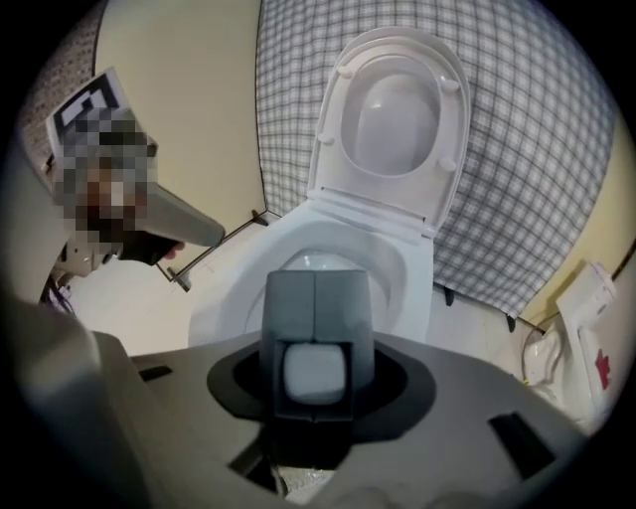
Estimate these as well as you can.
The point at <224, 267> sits 24 centimetres from the camera.
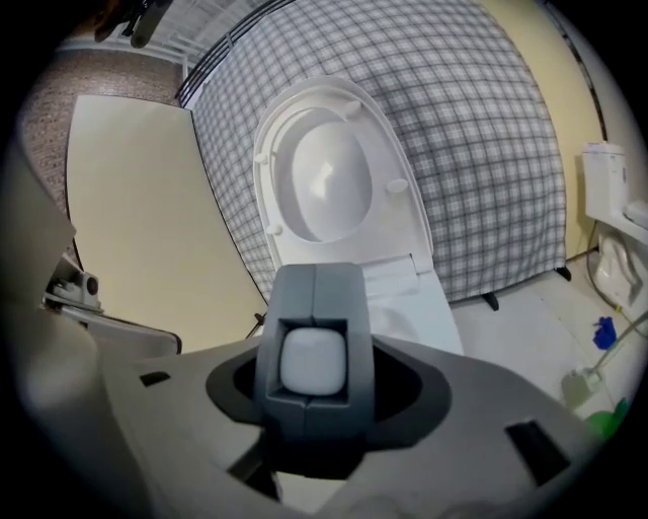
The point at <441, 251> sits 51 centimetres from the camera.
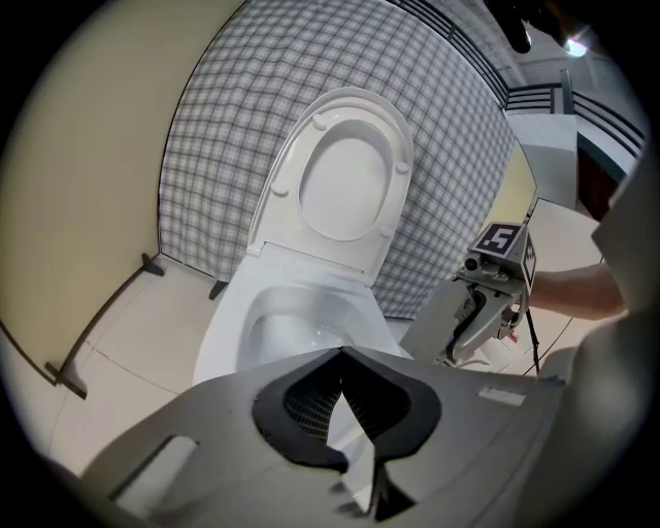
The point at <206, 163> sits 48 centimetres from the camera.
